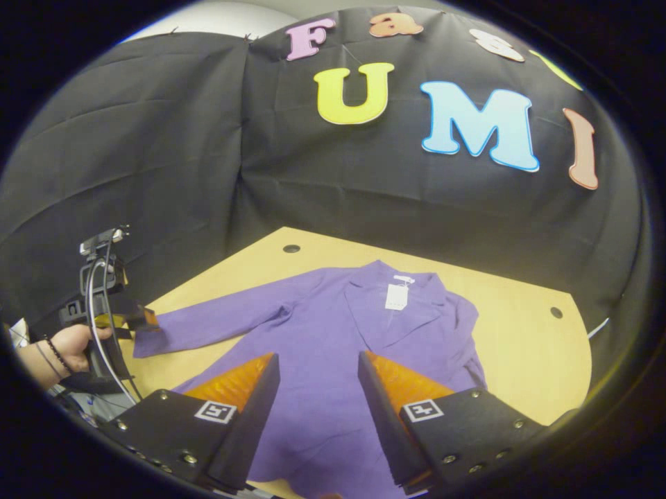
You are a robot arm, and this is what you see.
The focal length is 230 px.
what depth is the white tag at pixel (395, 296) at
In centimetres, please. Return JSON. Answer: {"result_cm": 45.8}
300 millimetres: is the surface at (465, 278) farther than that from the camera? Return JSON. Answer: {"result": true}
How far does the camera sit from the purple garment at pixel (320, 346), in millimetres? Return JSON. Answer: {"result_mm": 326}
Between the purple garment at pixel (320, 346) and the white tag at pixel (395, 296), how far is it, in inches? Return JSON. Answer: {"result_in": 8.3}
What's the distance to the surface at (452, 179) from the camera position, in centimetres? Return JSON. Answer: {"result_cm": 52.8}
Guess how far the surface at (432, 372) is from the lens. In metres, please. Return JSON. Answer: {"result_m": 0.257}
